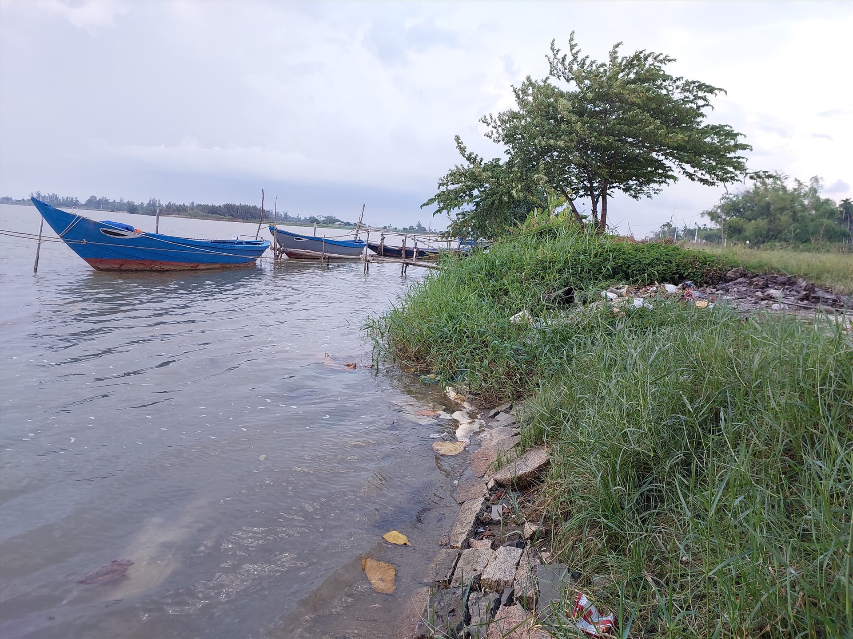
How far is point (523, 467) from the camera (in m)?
3.344
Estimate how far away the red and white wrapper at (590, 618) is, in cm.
191.7
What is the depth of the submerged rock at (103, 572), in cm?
265.6
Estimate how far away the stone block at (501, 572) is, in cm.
239.5
